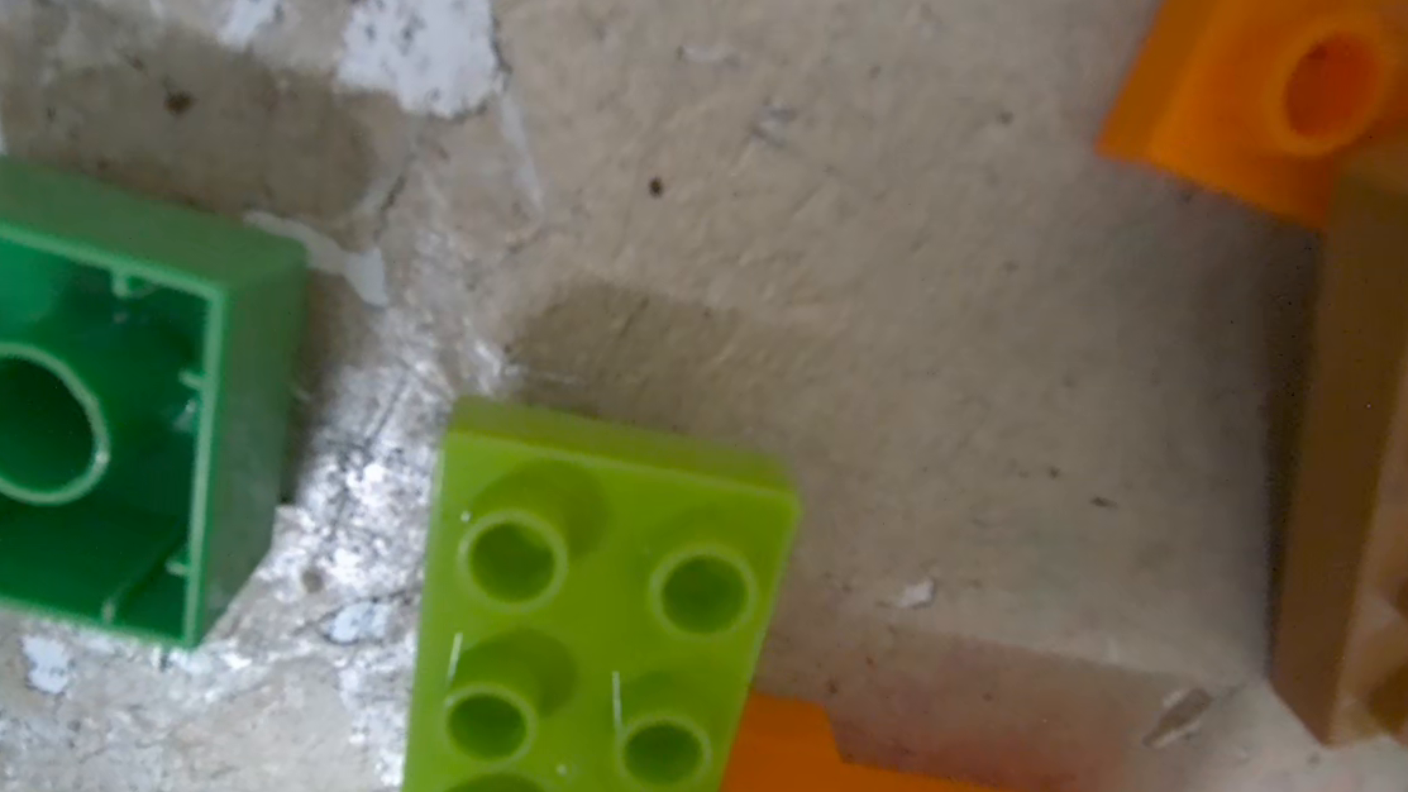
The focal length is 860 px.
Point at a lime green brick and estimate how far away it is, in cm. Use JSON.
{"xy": [607, 545], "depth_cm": 7.6}
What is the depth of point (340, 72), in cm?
7.9
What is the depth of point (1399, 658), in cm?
8.6
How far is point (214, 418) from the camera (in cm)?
6.7
